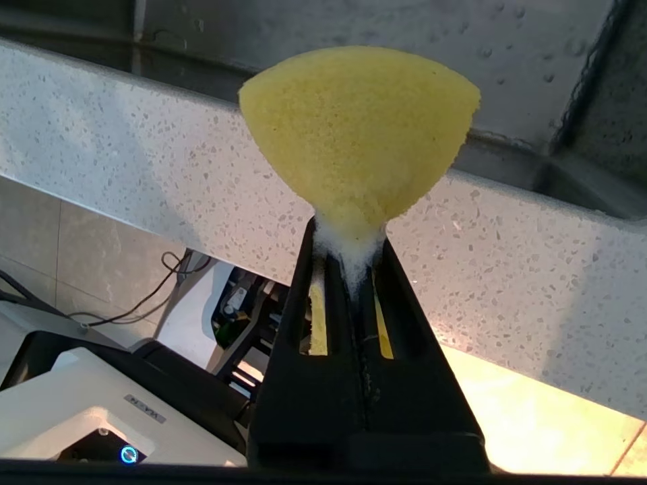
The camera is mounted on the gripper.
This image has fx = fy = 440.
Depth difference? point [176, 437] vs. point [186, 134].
8.5 centimetres.
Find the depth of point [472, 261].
25.8 centimetres.
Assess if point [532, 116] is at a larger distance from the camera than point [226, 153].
Yes.
